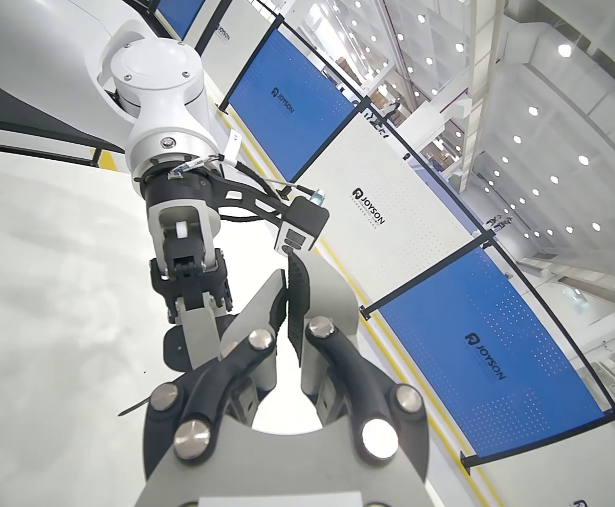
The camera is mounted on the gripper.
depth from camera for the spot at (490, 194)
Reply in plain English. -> It's 4.67 m away.
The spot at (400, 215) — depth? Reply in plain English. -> 1.44 m.
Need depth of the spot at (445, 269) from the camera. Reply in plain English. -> 1.41 m or so.
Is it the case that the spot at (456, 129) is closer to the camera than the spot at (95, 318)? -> no
